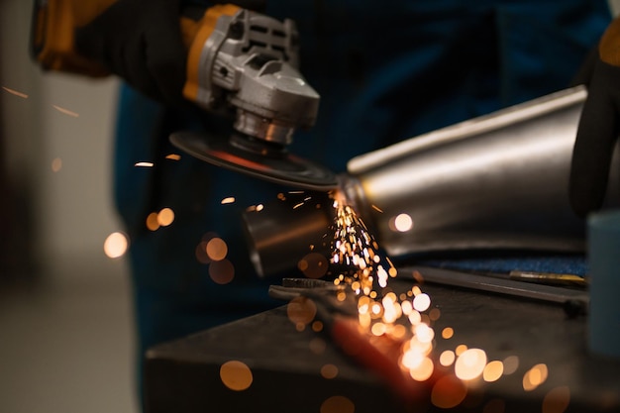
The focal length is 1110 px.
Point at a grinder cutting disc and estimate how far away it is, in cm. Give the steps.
Location: (256, 159)
Edge pixels: (170, 136), (335, 181)
Size in pixels = sqrt((335 - 170)^2 + (181 - 136)^2) = 171 px
True size ≈ 12.4 cm
Depth = focal length * true size / size in pixels = 1110 * 12.4 / 171 = 80.5 cm
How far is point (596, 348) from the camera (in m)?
0.61
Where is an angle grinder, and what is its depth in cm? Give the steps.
Location: (254, 96)
Edge pixels: (220, 7), (283, 183)
Size in pixels = sqrt((283 - 220)^2 + (183 - 7)^2) = 187 px
True size ≈ 13.9 cm
Depth = focal length * true size / size in pixels = 1110 * 13.9 / 187 = 82.5 cm
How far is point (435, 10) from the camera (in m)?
1.01
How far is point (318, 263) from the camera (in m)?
0.72
